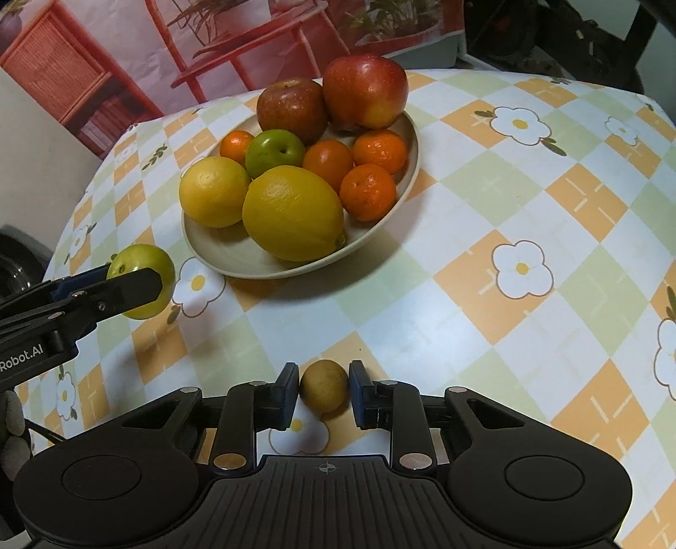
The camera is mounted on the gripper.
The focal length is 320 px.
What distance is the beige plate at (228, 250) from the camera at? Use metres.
approx. 0.231m

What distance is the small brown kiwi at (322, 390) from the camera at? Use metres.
approx. 0.133m

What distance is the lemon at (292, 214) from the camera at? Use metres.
approx. 0.170m

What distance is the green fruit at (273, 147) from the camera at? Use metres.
approx. 0.203m

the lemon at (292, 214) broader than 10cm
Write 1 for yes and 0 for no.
0

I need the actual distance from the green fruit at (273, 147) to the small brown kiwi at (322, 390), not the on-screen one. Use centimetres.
approx. 16.5cm

